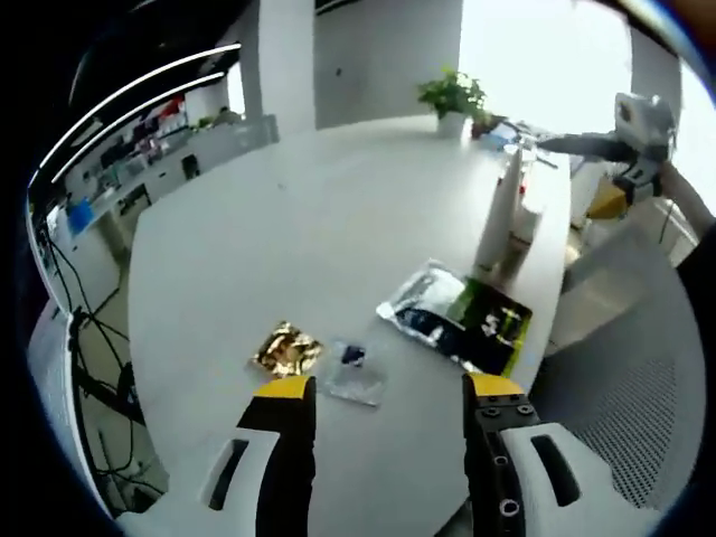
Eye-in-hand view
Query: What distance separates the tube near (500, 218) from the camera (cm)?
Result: I'd estimate 21.6cm.
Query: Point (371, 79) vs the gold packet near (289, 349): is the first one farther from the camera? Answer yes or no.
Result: yes
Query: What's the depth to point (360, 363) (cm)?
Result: Roughly 21.8cm from the viewpoint.
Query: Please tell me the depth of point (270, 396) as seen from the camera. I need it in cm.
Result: I'd say 7.6cm.
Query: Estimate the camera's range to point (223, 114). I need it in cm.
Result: Roughly 247.1cm from the viewpoint.
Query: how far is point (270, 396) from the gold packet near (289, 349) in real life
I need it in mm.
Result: They're about 160mm apart.
